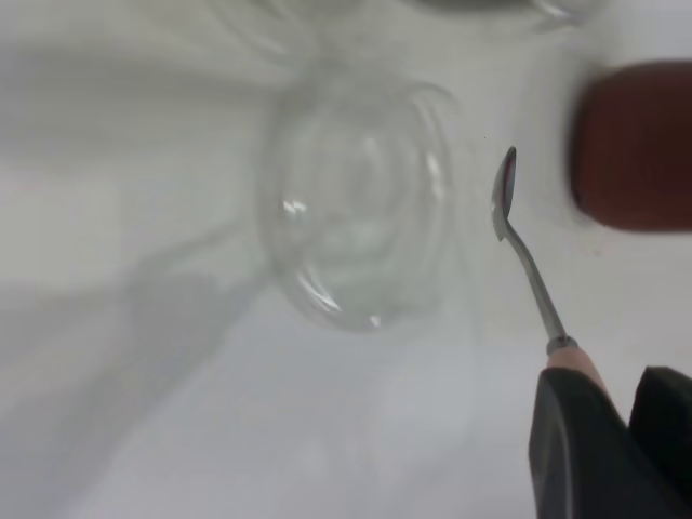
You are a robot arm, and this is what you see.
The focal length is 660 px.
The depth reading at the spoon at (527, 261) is 329 millimeters.
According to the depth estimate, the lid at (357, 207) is 227 millimeters from the camera.
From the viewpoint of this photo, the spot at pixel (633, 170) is 322 millimeters away.
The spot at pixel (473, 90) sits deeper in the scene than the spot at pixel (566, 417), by 170 millimeters.
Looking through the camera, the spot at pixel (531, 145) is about 319 millimeters away.
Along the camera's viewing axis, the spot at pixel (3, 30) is 139 millimeters out.
